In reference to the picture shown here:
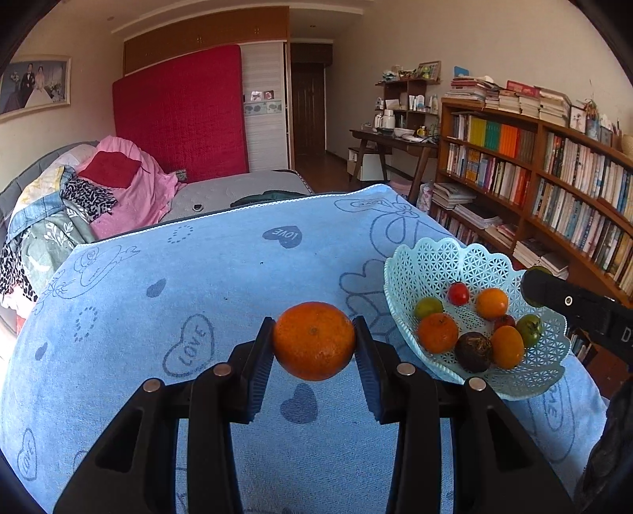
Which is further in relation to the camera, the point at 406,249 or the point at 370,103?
the point at 370,103

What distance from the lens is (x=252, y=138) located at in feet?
9.441

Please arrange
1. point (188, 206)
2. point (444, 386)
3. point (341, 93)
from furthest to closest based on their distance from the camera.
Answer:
point (341, 93), point (188, 206), point (444, 386)

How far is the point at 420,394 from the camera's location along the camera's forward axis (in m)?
0.065

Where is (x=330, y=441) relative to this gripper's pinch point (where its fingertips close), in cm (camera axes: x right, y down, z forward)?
(1.2, 10.3, 1.8)

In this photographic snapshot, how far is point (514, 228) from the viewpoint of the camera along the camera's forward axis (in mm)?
1103

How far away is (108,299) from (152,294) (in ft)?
0.270

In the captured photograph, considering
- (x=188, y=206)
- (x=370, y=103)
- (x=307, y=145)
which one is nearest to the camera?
(x=188, y=206)

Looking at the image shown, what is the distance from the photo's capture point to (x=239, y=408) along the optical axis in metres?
0.065

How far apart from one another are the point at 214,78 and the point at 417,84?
2.251 metres

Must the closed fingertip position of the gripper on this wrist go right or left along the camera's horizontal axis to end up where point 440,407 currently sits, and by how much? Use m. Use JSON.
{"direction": "right", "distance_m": 0.042}

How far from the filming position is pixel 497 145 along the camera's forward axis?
1.043 meters

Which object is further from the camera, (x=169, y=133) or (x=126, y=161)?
(x=169, y=133)

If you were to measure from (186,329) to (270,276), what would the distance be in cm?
12.7

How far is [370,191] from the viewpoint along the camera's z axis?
1.868 ft

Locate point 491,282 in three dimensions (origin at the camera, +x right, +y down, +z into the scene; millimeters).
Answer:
(226, 28, 250)

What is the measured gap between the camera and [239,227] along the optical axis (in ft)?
1.424

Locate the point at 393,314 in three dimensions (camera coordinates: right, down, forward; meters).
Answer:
(0.058, 0.039, 0.170)

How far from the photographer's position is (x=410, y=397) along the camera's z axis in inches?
2.53

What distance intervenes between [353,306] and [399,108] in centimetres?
248.6

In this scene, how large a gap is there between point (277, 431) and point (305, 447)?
0.084 ft

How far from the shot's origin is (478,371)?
0.167 metres

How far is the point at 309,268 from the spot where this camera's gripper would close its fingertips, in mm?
194

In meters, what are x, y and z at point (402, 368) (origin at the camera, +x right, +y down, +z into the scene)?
(0.032, 0.039, 0.079)

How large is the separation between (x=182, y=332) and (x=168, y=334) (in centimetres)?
1.8

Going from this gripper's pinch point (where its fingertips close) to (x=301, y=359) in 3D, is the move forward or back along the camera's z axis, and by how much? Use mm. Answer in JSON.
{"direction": "back", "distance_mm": 33}

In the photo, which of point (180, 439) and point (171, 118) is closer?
point (180, 439)
